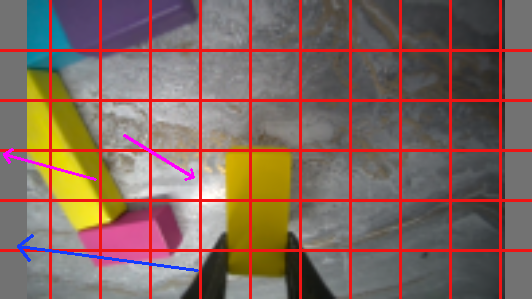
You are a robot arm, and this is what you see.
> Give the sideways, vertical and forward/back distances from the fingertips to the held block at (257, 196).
Left: 0.001 m, up: 0.032 m, back: 0.001 m
